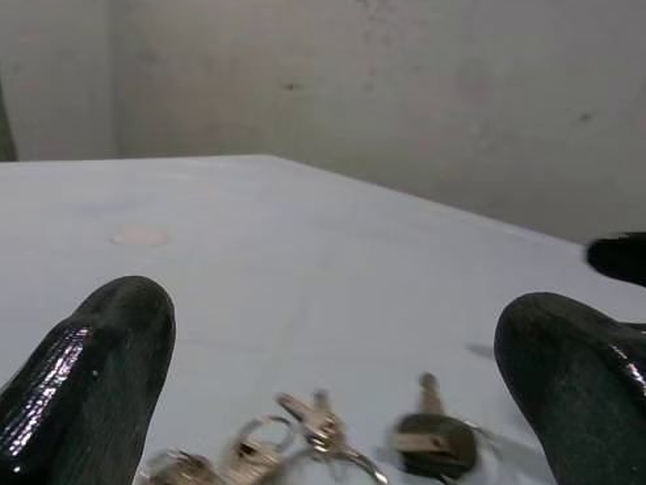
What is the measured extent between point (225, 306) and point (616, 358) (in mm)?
281

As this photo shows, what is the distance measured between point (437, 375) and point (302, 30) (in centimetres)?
85.5

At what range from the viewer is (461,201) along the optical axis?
0.842m

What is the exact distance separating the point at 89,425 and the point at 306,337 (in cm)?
24.4

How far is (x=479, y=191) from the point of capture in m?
0.832

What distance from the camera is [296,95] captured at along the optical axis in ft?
3.391

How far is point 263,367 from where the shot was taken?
0.267 m

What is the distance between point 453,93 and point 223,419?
0.723 meters

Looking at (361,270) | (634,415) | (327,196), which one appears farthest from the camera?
(327,196)

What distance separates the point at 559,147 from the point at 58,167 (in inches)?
27.89

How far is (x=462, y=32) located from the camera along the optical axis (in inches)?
32.22

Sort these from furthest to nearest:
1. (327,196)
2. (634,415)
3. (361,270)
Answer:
(327,196)
(361,270)
(634,415)

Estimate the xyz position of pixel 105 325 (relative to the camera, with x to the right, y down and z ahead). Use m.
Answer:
(-0.031, 0.012, 0.074)

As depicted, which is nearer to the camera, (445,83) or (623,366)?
(623,366)

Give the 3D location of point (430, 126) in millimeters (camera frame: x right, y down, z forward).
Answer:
(168, -182, 854)

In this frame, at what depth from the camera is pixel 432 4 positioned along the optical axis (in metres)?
0.831

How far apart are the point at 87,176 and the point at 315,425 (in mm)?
570

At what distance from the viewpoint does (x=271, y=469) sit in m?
0.195

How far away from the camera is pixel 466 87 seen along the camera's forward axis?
2.704ft

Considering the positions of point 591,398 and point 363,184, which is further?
point 363,184

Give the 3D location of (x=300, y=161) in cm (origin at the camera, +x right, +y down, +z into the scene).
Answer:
(-4.5, -16.1, 105.9)

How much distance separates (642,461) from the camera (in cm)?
6.5

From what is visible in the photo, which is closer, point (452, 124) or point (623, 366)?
point (623, 366)
